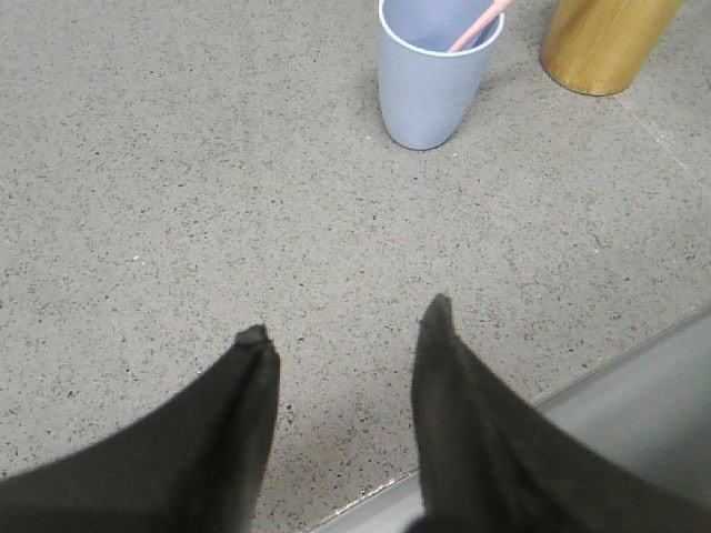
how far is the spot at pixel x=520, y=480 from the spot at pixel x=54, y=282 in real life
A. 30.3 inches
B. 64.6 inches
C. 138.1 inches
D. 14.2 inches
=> D
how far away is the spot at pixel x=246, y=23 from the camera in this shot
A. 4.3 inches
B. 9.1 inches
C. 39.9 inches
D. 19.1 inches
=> D
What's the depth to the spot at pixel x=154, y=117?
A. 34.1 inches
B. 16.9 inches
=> B
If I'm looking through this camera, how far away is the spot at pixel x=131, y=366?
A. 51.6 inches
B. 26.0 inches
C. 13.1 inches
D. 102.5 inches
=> C
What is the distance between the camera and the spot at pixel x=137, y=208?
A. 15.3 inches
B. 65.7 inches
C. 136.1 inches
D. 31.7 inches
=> A
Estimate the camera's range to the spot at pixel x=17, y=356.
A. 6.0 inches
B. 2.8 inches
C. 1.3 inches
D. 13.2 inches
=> D
